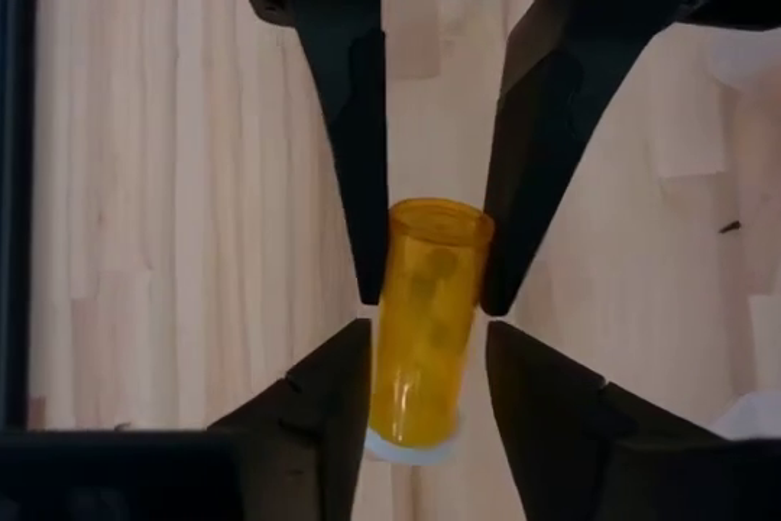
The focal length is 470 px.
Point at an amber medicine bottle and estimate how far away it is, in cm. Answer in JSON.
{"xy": [433, 290], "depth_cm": 9.7}
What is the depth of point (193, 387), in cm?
34.4
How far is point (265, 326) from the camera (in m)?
0.34
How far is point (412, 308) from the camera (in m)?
0.10
